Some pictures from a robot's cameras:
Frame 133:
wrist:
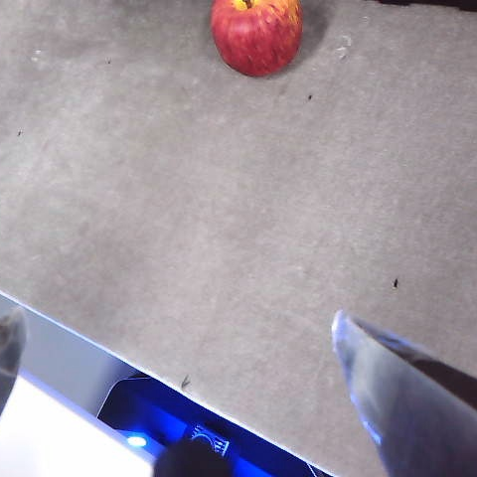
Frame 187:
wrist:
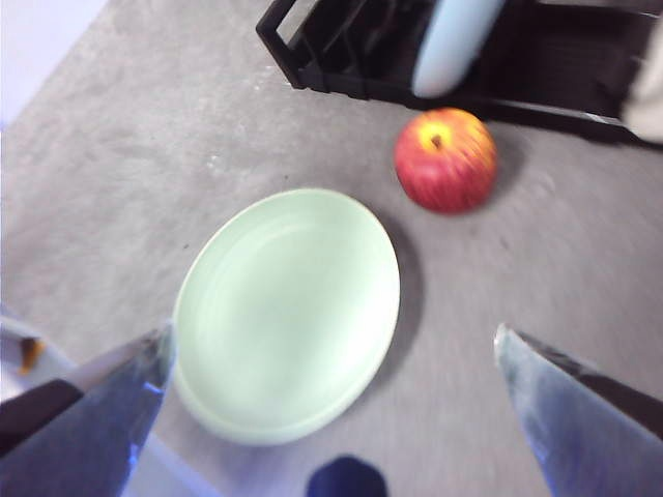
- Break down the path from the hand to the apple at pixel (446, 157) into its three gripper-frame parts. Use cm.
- 7.2 cm right, 1.5 cm up and 19.9 cm forward, relative to the hand.
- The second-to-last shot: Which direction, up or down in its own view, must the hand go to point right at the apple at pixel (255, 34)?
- Up, in the image.
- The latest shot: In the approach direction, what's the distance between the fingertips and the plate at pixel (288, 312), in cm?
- It's 22.5 cm.
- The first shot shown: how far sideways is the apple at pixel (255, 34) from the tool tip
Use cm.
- It's 5.5 cm right.
